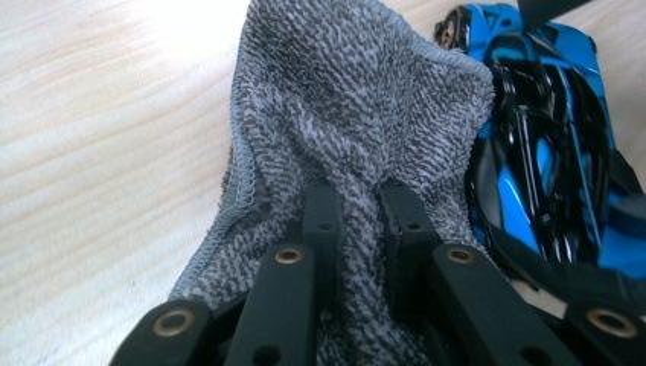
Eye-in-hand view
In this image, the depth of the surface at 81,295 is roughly 10.3 cm.
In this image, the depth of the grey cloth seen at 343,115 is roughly 8.7 cm.
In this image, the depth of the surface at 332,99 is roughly 8.8 cm.
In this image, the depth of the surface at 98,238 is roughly 11.0 cm.
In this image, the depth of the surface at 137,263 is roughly 10.9 cm.
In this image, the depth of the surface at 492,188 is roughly 10.4 cm.
